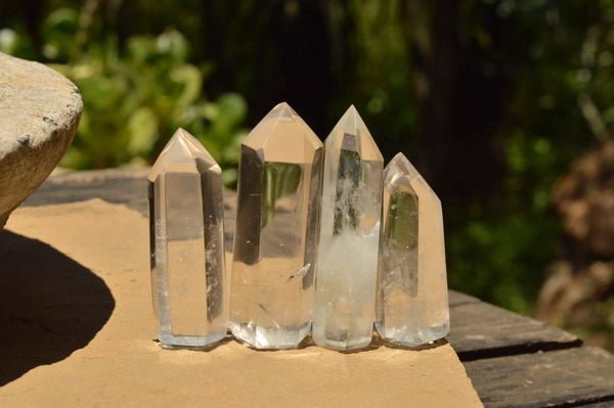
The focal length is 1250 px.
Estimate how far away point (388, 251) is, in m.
0.394
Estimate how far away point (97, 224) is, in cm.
51.5
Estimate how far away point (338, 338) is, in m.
0.389
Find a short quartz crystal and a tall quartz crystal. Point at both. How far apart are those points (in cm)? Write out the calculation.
Short quartz crystal: pixel (347, 235), depth ≈ 38.7 cm
Tall quartz crystal: pixel (275, 232), depth ≈ 38.0 cm
Gap in the image plane ≈ 2.2 cm
Depth gap = 38.7 − 38.0 = 0.7 cm
Distance = √(gap in the image plane² + depth gap²) = √(2.2² + 0.7²) = 2.3 cm
